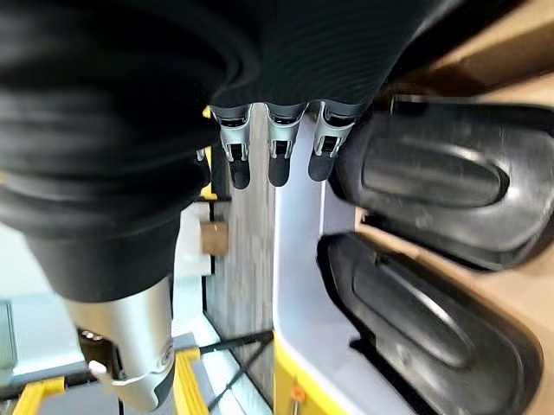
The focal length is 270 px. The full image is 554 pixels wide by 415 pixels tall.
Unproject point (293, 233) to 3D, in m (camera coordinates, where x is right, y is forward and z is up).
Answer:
(0.049, 0.430, -0.020)

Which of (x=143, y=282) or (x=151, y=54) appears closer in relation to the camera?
(x=151, y=54)

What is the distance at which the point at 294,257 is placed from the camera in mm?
439

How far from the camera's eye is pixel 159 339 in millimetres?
79

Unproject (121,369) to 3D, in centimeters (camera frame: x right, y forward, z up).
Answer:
(-3.9, 7.5, -4.1)

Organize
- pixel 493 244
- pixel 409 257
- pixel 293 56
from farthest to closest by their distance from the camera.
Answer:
1. pixel 409 257
2. pixel 493 244
3. pixel 293 56

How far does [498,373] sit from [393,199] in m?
0.177

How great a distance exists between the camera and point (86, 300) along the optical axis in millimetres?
64

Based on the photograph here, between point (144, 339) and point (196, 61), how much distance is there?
6.9 centimetres

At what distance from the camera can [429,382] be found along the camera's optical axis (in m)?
0.291

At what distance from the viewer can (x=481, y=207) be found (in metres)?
0.226

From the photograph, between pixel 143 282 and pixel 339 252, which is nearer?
pixel 143 282

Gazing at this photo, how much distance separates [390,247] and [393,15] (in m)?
0.324

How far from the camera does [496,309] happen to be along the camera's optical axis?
0.245 meters

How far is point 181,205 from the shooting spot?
6.4 centimetres

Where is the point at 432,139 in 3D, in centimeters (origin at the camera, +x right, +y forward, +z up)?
(16.2, 26.2, 7.8)

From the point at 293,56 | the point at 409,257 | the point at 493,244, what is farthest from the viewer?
the point at 409,257

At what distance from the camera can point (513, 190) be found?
21.1 cm

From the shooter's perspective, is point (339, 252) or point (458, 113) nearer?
point (458, 113)

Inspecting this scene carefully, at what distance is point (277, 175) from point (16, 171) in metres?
0.141

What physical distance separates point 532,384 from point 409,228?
0.158m

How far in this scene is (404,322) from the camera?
31.3 cm

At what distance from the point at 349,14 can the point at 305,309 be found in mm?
442
